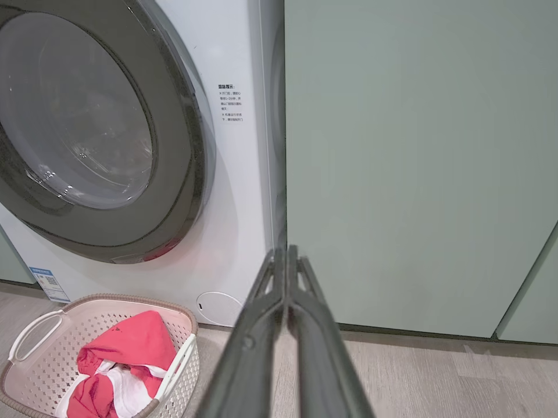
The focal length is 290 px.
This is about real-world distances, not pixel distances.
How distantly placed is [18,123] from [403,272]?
73.5cm

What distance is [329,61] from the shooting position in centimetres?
34.9

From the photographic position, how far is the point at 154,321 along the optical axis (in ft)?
1.81

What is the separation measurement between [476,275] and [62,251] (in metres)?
0.83

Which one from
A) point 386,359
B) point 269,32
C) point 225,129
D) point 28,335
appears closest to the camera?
point 269,32

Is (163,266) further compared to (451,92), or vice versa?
(163,266)

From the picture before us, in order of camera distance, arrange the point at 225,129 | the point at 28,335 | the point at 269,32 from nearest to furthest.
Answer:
the point at 269,32 → the point at 225,129 → the point at 28,335

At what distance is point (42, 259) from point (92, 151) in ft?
1.10

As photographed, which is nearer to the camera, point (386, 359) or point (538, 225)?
point (538, 225)

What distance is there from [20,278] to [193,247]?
548 mm

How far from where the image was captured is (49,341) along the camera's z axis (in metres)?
0.52

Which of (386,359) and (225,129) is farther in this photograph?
(386,359)

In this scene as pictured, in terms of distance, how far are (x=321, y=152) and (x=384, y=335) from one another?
493 mm

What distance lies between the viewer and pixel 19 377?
46.2cm

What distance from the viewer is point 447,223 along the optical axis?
43.9 centimetres

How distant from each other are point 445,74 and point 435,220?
21.3 cm

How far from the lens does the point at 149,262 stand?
58.4 centimetres

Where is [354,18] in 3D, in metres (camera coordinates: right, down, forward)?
(0.087, -0.219, 0.322)

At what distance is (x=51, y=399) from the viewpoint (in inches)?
20.07

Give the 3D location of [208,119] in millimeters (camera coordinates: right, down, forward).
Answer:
(-102, -129, 411)

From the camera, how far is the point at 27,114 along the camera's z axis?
1.614 feet

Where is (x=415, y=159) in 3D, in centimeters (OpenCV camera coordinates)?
(19.1, -6.8, 39.6)

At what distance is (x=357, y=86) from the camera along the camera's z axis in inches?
14.12
